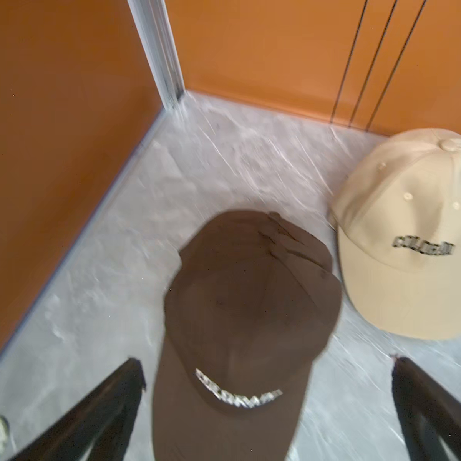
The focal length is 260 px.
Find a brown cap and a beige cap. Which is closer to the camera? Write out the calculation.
Brown cap: at (252, 298), depth ≈ 21.0 cm
Beige cap: at (409, 207), depth ≈ 30.1 cm
Depths: 21.0 < 30.1
Closer to the camera: brown cap
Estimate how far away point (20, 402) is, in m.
0.283
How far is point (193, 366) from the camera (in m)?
0.234
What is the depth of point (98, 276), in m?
0.350
